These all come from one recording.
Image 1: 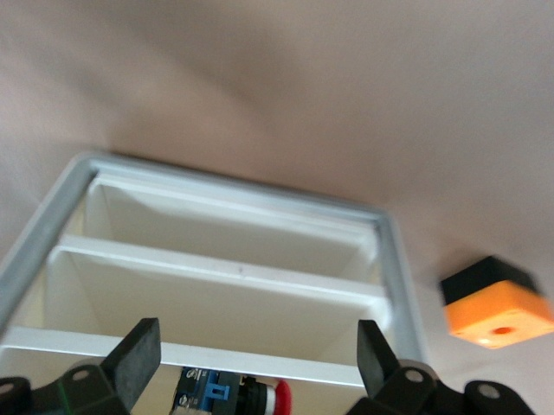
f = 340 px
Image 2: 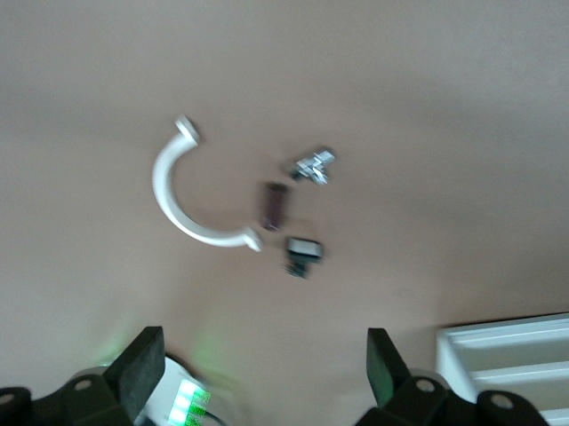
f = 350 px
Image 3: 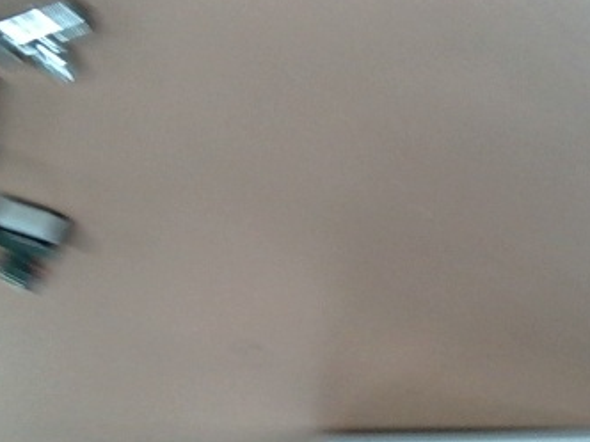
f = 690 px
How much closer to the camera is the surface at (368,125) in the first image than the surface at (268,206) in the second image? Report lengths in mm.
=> 213 millimeters
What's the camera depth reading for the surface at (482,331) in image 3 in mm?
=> roughly 525 millimeters
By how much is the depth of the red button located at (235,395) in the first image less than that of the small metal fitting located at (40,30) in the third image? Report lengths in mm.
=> 197 millimeters
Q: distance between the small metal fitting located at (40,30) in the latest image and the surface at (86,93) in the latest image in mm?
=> roughly 45 millimeters
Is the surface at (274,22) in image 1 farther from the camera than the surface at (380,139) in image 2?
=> no
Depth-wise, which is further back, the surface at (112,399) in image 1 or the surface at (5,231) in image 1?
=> the surface at (5,231) in image 1
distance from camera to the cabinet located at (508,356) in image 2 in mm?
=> roughly 585 millimeters
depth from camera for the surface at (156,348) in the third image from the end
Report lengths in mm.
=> roughly 148 millimeters
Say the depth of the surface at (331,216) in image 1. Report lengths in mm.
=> roughly 310 millimeters
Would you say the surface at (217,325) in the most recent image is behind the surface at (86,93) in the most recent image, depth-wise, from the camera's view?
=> yes
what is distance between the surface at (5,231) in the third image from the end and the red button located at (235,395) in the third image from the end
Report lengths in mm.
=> roughly 363 millimeters
